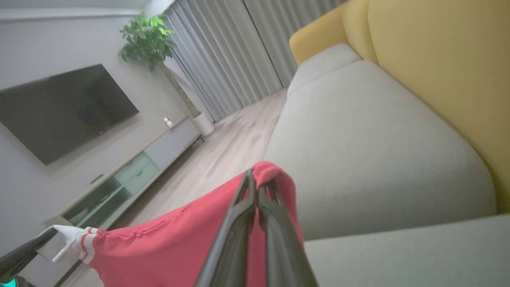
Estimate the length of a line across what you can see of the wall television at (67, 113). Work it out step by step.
Real size ≈ 73.1 cm
Edges: (46, 77), (85, 143)
Apparent size = sqrt((85 - 46)^2 + (143 - 77)^2) = 77 px
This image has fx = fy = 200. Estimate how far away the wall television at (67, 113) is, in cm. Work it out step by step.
Distance = focal length * real size / apparent size = 200 * 73.1 / 77 = 189.9 cm
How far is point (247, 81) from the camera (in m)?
3.663
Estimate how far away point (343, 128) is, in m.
0.621
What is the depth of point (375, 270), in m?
0.261
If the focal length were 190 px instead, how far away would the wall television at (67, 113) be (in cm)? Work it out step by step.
Distance = focal length * real size / apparent size = 190 * 73.1 / 77 = 180.4 cm
